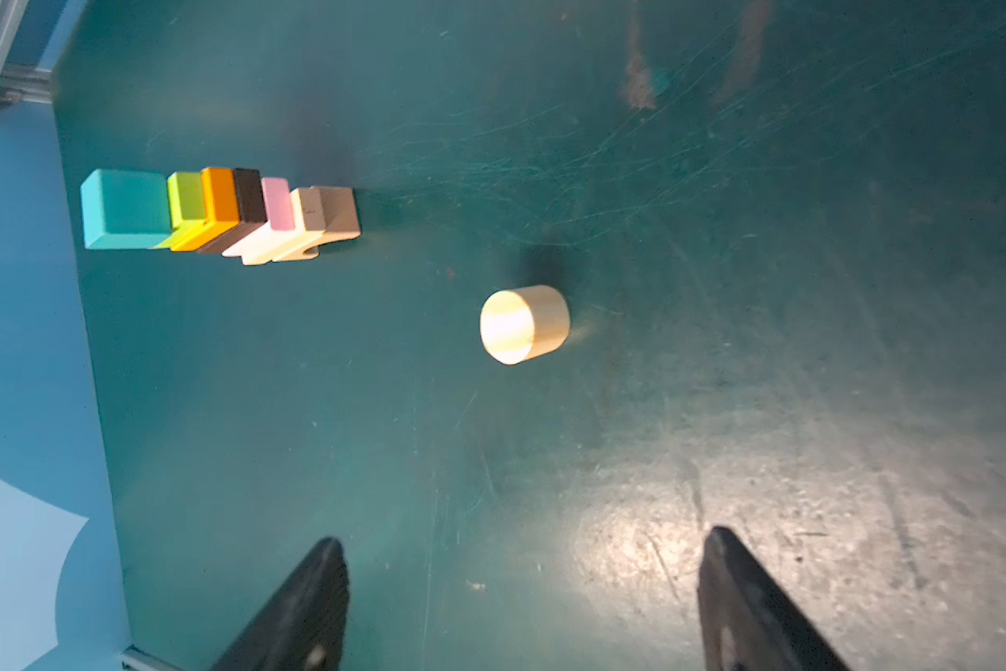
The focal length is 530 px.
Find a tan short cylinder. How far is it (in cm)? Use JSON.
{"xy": [522, 322], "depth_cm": 23.0}
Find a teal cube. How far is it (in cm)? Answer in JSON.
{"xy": [126, 212], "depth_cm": 25.8}
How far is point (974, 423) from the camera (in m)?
0.164
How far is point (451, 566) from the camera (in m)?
0.309
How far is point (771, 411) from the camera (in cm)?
19.9
